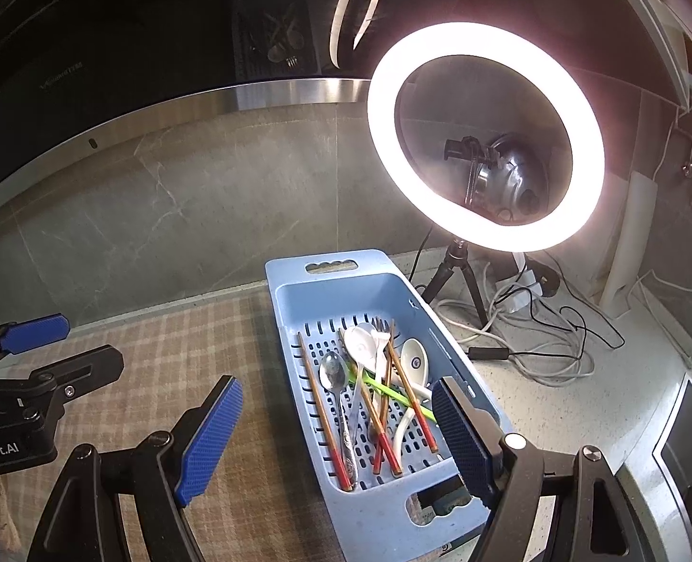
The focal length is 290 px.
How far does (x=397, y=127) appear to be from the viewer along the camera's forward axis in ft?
0.944

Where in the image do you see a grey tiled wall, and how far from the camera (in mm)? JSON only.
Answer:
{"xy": [168, 218], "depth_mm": 388}

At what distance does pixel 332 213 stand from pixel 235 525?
0.456 m

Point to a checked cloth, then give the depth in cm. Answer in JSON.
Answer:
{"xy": [192, 351], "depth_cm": 33.0}

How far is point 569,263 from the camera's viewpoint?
1.718ft

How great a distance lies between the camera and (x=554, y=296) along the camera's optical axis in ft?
1.726

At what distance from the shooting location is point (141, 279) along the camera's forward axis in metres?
0.424

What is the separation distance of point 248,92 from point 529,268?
60.1 centimetres

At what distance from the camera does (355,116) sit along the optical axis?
0.402 metres

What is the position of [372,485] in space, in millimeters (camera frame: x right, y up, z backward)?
(26, -192, -229)

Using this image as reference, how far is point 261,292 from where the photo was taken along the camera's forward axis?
1.399 feet

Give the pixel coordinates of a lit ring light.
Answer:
[485,137]

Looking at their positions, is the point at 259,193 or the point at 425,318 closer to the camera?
the point at 425,318

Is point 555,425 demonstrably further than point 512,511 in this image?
Yes

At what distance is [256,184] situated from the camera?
1.361 ft

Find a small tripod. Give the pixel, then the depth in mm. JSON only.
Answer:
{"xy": [456, 253], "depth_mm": 375}

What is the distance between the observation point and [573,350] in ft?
1.355

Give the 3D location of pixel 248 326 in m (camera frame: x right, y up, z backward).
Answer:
(-0.126, -0.058, -0.366)

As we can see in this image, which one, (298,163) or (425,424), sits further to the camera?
(298,163)

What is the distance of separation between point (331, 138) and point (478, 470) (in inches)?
17.51

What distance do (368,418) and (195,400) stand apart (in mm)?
192

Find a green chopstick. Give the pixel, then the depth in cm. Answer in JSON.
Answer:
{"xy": [392, 394], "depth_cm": 29.4}

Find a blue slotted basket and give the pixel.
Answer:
(471,390)
